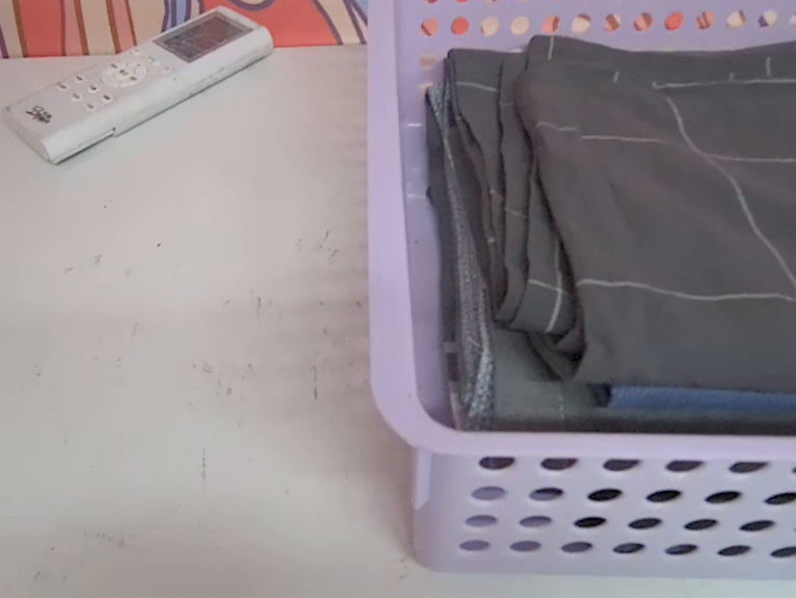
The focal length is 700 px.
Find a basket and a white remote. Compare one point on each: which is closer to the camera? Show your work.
Basket: pixel (665, 505), depth ≈ 18.0 cm
White remote: pixel (118, 94), depth ≈ 38.8 cm
Compare the depths: 18.0 < 38.8
Answer: basket
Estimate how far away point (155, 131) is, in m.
0.39
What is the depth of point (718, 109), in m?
0.29
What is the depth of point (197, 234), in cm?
33.5
